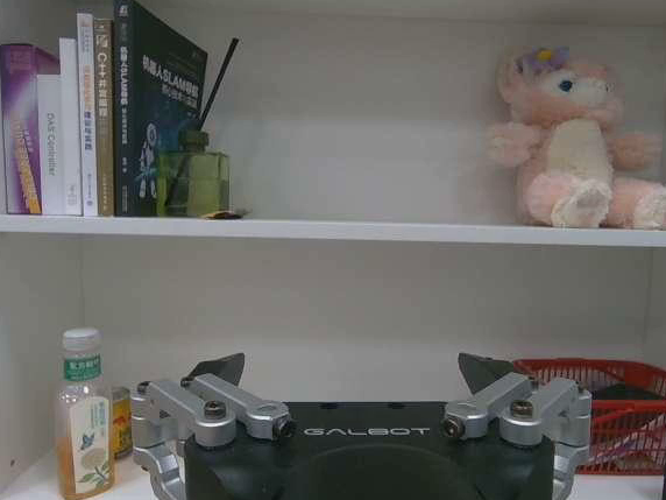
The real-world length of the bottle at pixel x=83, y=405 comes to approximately 8 inches.
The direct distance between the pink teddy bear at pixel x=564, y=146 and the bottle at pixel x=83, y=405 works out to 28 inches.
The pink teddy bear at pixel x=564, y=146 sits 25 inches from the camera.
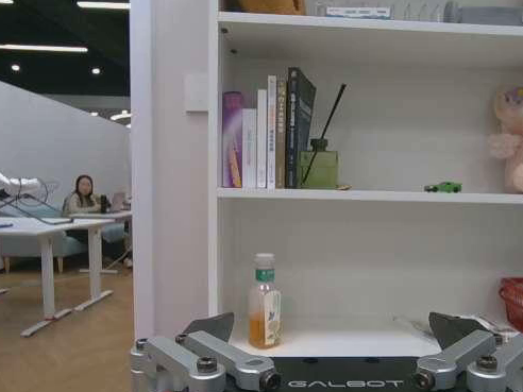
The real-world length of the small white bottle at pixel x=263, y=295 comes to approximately 8 inches.
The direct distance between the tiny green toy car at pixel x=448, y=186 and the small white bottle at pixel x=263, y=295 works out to 18 inches.
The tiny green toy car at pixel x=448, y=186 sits 36 inches from the camera.
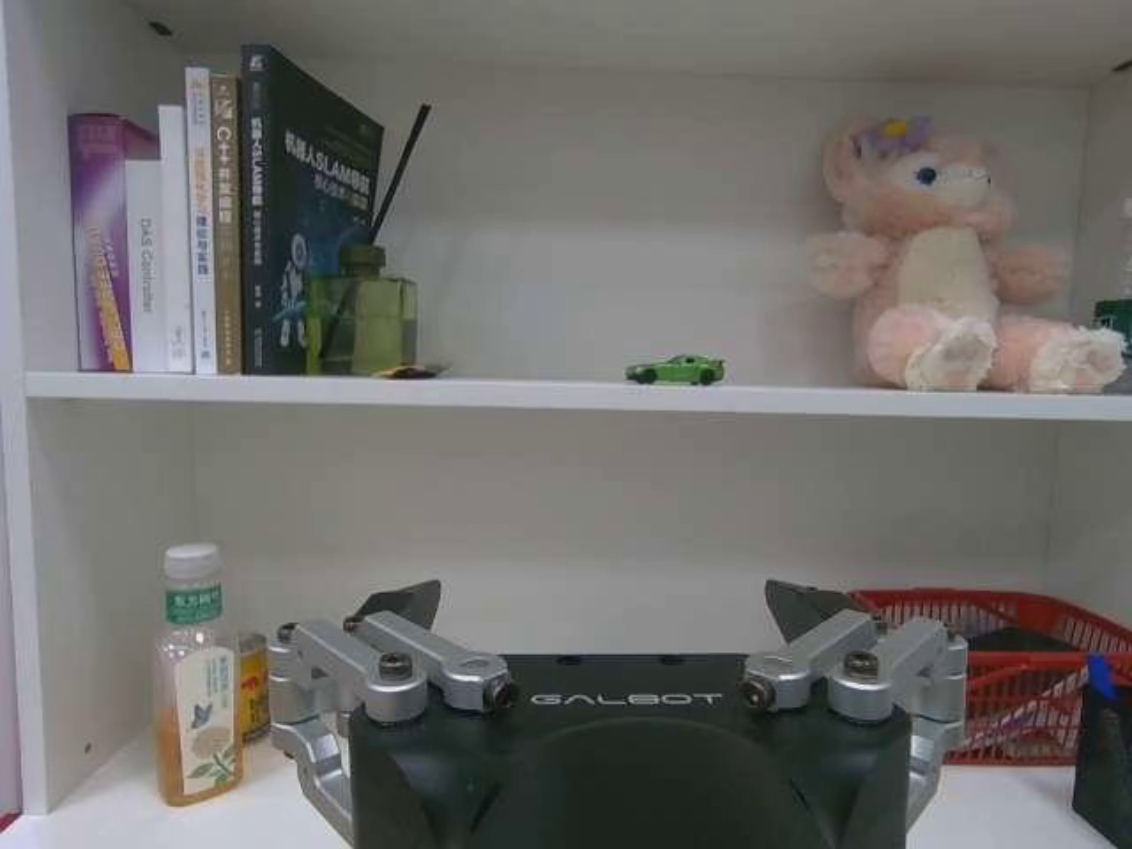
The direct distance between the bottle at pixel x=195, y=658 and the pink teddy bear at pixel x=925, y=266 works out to 28 inches.
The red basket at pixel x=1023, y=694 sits 24 inches from the camera.
